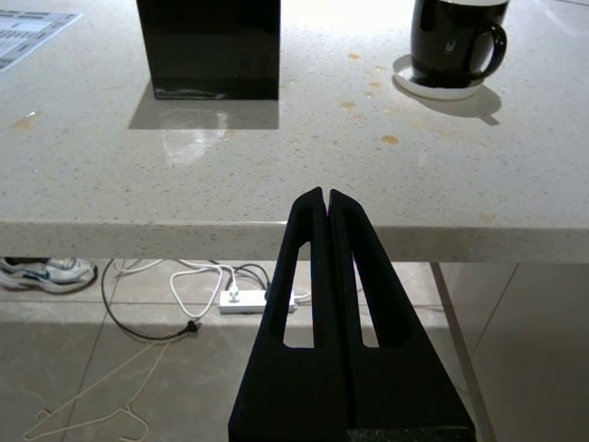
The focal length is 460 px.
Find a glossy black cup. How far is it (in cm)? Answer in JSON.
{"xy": [459, 5], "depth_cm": 43.3}
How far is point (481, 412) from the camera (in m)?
1.072
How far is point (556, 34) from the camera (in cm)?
64.7
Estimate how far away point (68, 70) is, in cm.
53.3
